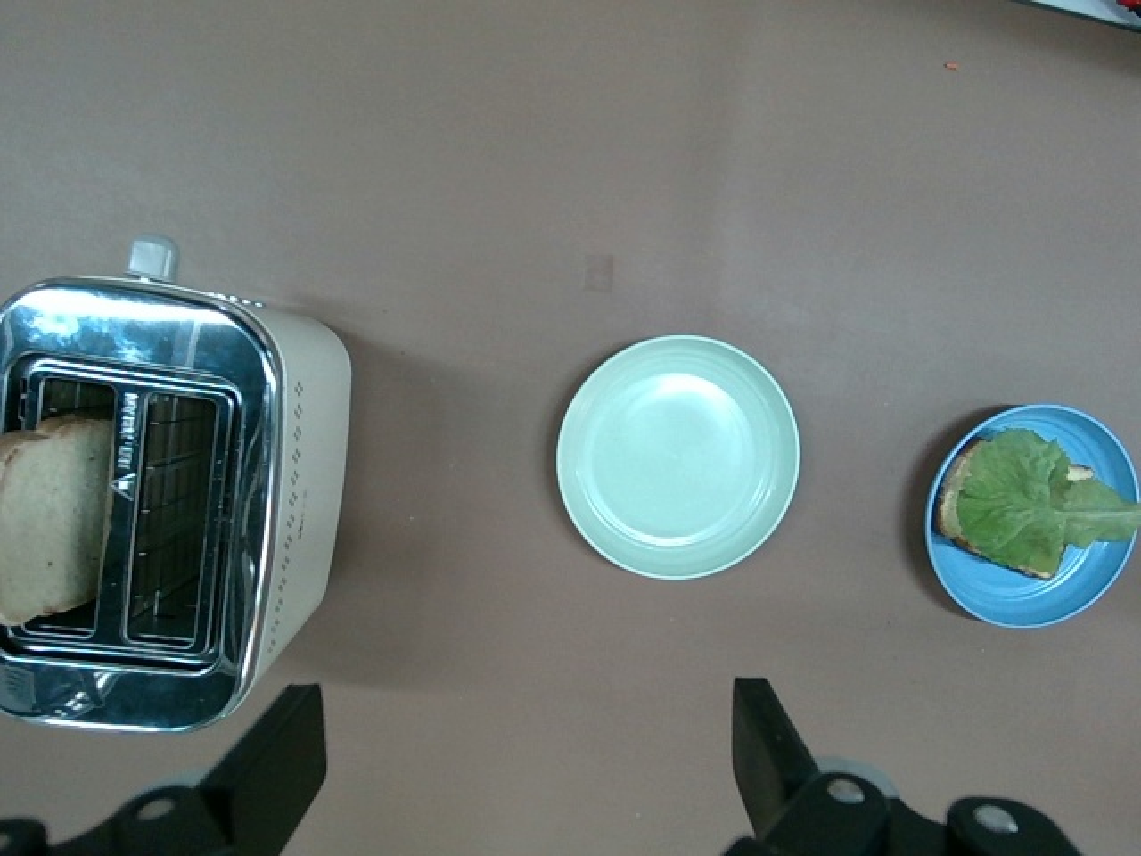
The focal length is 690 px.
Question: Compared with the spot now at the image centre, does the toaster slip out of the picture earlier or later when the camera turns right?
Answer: earlier

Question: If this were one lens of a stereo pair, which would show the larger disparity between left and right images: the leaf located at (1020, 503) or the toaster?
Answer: the toaster

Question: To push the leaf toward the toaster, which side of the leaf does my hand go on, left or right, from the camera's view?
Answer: right

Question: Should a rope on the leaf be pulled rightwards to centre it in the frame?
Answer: no

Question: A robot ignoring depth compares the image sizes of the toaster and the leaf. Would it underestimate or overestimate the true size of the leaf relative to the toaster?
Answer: underestimate

